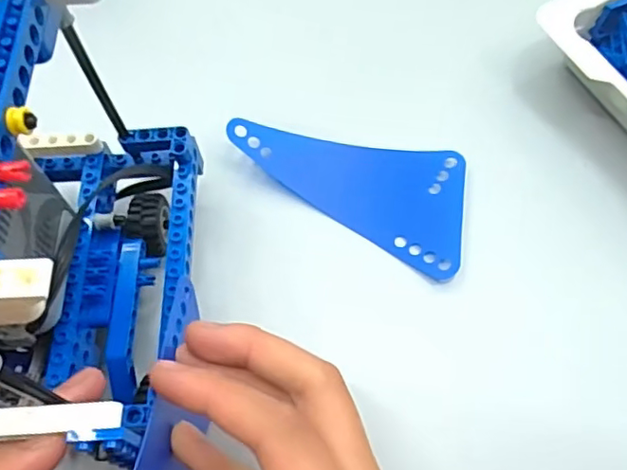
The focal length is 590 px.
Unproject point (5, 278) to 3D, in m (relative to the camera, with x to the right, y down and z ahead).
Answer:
(-0.063, 0.009, 0.125)

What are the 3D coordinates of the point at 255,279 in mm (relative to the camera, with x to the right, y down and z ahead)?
(-27, 21, 279)

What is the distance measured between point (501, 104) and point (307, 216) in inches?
4.62

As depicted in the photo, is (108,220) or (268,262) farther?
(268,262)

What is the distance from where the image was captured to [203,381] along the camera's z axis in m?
0.185

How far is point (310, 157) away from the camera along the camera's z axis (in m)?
0.299

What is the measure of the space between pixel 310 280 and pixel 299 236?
0.023 m

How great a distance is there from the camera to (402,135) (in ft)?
0.991

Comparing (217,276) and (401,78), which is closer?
(217,276)

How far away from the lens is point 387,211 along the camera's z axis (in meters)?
0.290

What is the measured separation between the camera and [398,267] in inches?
10.94

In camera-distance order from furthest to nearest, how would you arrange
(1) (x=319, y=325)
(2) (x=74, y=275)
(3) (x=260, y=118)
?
(3) (x=260, y=118)
(1) (x=319, y=325)
(2) (x=74, y=275)

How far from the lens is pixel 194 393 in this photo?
0.599 feet

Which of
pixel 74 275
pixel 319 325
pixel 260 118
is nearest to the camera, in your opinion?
pixel 74 275

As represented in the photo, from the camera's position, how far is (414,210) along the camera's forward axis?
0.287m

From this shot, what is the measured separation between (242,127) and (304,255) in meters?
0.071

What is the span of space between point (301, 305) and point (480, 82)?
0.152 metres

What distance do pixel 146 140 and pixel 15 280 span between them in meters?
0.147

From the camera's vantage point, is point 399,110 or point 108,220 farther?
point 399,110

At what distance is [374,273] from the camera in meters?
0.279

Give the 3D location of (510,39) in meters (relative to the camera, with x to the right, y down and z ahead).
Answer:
(0.108, -0.107, 0.319)

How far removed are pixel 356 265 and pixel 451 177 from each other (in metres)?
0.065

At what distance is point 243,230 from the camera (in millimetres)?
288
